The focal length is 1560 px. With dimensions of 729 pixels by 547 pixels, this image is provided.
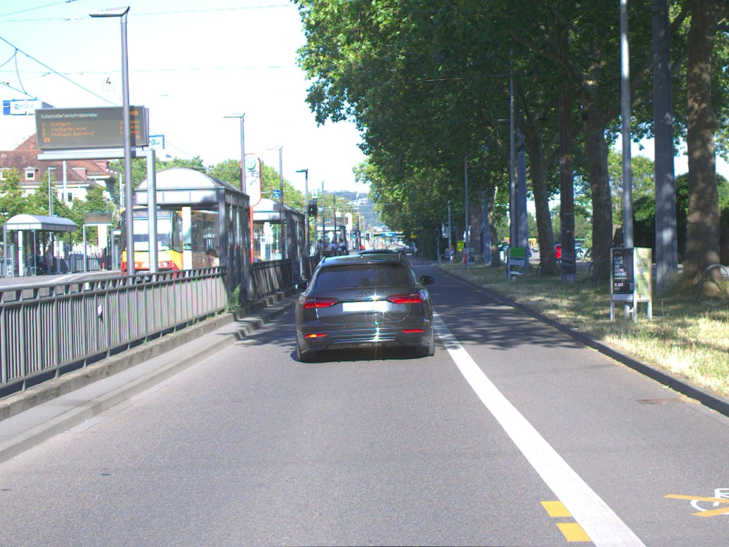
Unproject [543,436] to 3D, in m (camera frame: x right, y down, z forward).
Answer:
(1.44, 1.30, 12.51)

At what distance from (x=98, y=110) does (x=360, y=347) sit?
6.34m

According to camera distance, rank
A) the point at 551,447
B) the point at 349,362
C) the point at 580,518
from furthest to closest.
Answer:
the point at 349,362 > the point at 551,447 > the point at 580,518

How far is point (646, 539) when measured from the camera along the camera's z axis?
27.0 feet

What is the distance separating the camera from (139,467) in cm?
1112

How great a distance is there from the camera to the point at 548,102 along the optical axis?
60022 mm

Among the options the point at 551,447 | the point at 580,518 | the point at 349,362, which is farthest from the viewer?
the point at 349,362

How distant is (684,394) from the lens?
1559cm

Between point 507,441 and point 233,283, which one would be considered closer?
point 507,441

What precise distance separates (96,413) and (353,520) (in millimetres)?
5784

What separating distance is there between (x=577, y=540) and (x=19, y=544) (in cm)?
291

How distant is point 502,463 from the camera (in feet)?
36.4

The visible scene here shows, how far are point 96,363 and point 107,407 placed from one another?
2742mm

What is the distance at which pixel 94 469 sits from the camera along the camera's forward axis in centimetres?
1103

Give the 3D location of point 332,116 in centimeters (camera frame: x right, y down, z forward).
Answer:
(-92, -447, 4464)

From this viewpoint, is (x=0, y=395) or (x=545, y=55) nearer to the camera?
(x=0, y=395)

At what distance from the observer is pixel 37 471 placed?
10.9 metres

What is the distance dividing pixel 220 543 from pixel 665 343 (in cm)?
1344

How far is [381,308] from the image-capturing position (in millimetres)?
20132

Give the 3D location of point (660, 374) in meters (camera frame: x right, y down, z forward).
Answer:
(3.28, 1.11, 17.27)

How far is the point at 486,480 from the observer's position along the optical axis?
1039 cm

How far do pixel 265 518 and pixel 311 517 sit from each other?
0.88 feet

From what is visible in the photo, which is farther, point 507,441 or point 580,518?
point 507,441
